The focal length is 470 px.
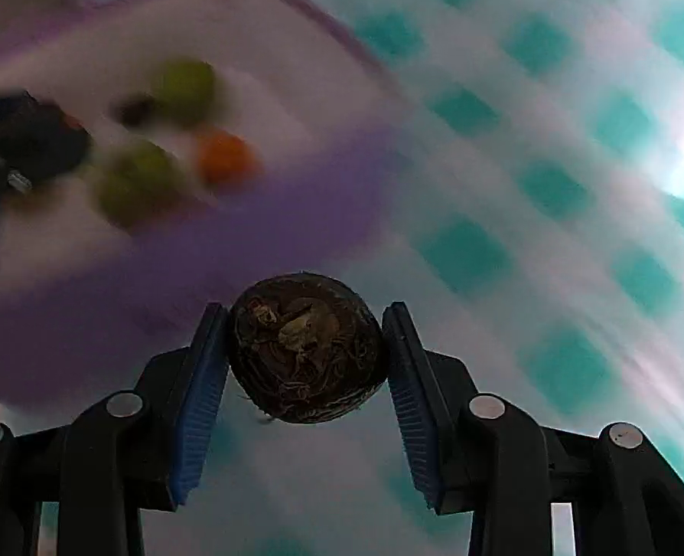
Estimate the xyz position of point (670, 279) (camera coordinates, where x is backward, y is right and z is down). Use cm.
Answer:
(-32.2, 27.1, 1.2)

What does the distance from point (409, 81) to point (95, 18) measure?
0.973 feet

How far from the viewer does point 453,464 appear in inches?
2.82

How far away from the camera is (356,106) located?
29.9cm

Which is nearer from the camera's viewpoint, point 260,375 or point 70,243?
point 260,375

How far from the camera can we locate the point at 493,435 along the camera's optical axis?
0.240ft

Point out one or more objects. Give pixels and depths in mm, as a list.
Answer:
- dark wrinkled fruit [308,345]: 106 mm
- teal-checked cloth [610,153]: 377 mm

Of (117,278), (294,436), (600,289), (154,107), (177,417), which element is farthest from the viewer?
(154,107)

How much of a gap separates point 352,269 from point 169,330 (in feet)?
0.417

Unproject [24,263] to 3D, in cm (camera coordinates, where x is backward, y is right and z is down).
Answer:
(-31.4, -25.0, -0.3)

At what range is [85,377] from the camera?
0.260m

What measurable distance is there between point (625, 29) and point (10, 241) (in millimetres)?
573

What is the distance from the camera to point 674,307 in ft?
1.014

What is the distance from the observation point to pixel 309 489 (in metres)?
0.252

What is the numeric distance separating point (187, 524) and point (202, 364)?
0.200 m

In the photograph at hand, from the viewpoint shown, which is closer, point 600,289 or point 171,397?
point 171,397

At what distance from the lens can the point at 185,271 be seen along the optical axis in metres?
0.234

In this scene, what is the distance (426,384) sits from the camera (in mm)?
89
